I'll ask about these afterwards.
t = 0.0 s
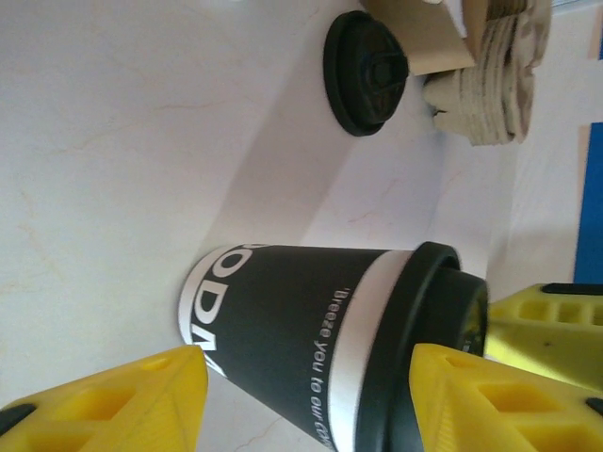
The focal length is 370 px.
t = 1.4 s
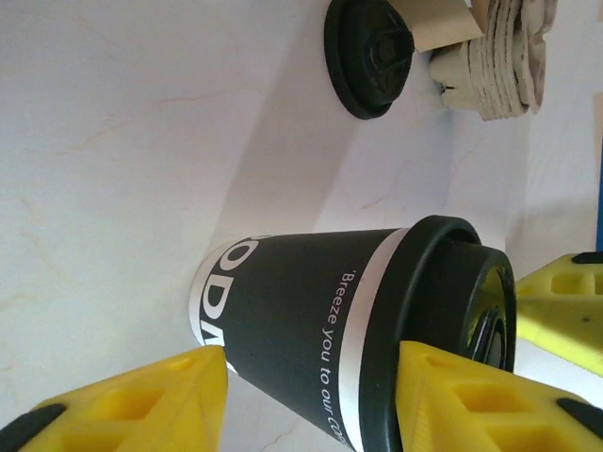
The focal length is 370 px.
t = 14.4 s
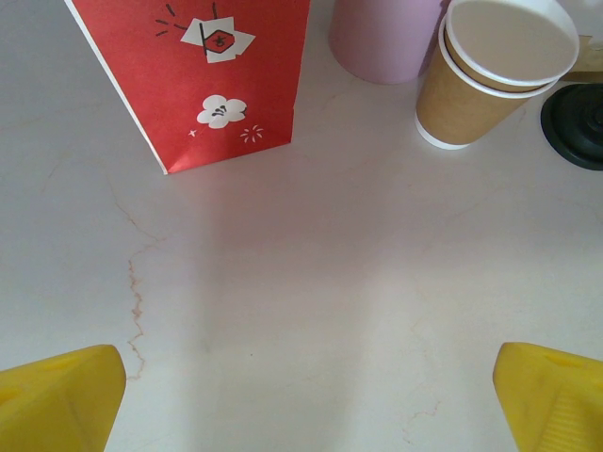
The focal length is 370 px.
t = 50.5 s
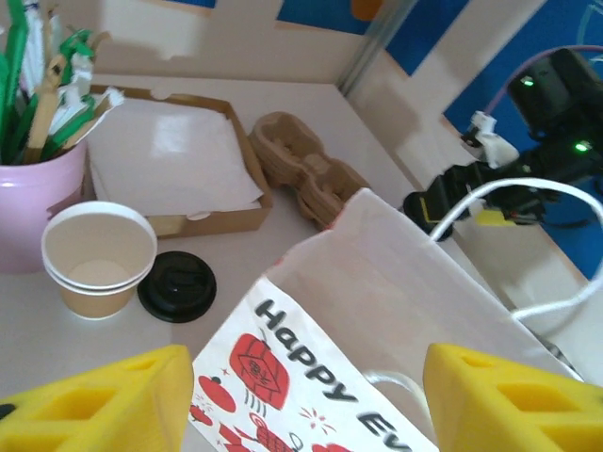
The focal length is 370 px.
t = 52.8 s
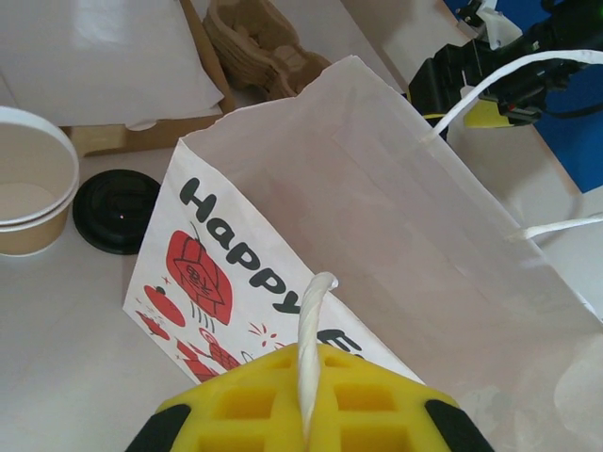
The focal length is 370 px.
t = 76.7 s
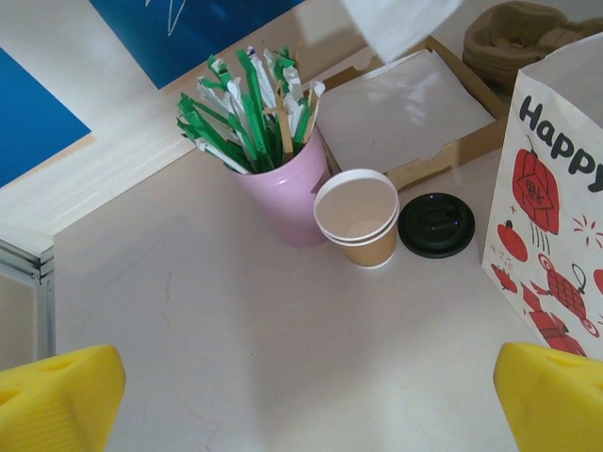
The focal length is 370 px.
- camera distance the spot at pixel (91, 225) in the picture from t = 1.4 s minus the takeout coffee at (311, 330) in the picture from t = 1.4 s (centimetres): 2.7
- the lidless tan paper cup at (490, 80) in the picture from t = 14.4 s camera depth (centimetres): 23.2
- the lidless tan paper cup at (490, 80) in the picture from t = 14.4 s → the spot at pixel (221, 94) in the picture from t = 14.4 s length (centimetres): 17.1
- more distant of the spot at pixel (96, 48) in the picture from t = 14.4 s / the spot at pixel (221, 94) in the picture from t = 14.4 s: spot at pixel (221, 94) in the picture from t = 14.4 s
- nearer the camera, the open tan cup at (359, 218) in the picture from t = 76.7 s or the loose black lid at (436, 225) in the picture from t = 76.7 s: open tan cup
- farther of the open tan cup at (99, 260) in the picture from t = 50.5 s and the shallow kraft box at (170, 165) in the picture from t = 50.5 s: shallow kraft box
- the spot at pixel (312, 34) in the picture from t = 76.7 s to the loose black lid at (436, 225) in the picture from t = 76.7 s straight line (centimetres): 40.0
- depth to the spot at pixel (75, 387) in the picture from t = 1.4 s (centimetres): 13.6
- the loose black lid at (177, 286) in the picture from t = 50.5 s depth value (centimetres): 41.3
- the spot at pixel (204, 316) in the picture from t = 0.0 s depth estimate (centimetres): 15.9
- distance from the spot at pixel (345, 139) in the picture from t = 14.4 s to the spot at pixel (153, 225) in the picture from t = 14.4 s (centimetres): 17.6
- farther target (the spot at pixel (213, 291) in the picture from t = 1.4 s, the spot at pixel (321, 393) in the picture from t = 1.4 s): spot at pixel (213, 291) in the picture from t = 1.4 s
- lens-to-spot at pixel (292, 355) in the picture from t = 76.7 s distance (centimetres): 43.0
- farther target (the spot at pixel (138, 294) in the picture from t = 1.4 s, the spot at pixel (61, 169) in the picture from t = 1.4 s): spot at pixel (138, 294) in the picture from t = 1.4 s
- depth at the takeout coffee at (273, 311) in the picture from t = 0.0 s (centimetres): 13.3
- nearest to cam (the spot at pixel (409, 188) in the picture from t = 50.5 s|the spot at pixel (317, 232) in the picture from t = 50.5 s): spot at pixel (317, 232) in the picture from t = 50.5 s
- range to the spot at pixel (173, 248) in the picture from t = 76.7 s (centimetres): 57.3
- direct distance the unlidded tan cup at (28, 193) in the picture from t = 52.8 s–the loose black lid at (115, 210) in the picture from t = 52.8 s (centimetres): 6.8
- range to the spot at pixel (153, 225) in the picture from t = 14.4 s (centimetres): 29.1
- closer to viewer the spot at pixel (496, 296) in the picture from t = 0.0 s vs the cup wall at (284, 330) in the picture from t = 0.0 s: cup wall at (284, 330) in the picture from t = 0.0 s
